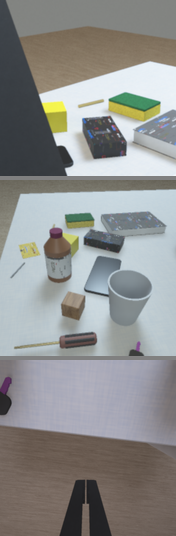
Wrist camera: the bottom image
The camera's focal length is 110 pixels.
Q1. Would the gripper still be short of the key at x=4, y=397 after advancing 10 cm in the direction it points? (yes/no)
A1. no

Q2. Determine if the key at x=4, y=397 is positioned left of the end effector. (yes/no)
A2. yes

